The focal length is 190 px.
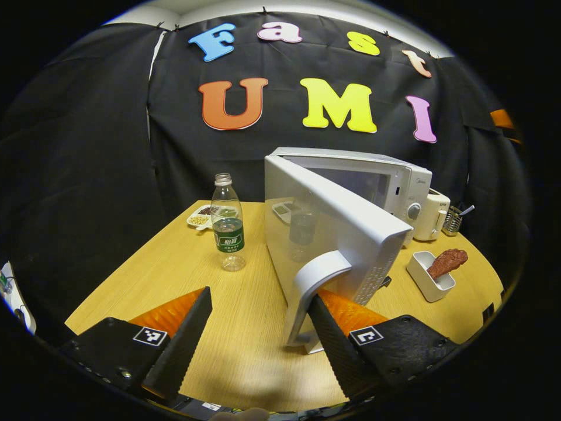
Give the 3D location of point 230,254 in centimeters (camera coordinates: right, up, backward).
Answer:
(-9.5, -9.7, -34.0)

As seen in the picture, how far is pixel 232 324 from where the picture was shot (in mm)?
232

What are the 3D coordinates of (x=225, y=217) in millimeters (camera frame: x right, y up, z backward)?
(-96, -14, -314)

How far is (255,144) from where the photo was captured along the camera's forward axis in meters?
0.721

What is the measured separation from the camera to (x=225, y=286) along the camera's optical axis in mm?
311

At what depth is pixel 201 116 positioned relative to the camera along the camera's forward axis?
25.35 inches

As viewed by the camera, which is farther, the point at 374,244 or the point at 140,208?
the point at 140,208

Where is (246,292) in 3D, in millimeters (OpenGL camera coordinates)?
(-58, -168, -304)

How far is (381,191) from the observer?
42.8 cm

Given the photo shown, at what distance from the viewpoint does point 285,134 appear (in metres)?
0.718

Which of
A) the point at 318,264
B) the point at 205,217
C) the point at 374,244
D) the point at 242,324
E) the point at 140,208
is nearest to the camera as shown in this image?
the point at 374,244

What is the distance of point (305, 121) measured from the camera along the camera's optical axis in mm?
702

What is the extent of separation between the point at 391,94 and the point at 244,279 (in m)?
1.035

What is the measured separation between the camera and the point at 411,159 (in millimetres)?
719

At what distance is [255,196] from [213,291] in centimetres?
55.3

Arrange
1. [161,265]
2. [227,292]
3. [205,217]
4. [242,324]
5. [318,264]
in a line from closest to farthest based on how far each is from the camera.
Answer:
[318,264] < [242,324] < [227,292] < [161,265] < [205,217]

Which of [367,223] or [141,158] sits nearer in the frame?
[367,223]

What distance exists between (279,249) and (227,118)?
0.658m

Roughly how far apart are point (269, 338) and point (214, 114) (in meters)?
0.841

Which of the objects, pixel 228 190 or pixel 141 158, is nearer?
pixel 228 190

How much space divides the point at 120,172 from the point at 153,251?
439mm

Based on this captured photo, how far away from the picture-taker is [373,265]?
9.9 cm

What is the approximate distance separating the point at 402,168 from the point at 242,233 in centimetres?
39.5
